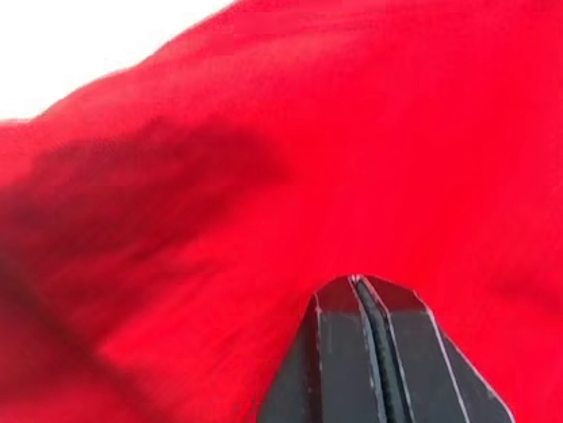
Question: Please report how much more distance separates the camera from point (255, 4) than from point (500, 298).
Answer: 2.1 cm

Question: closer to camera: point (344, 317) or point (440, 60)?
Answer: point (344, 317)

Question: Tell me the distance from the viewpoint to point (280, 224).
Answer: 9.5 cm

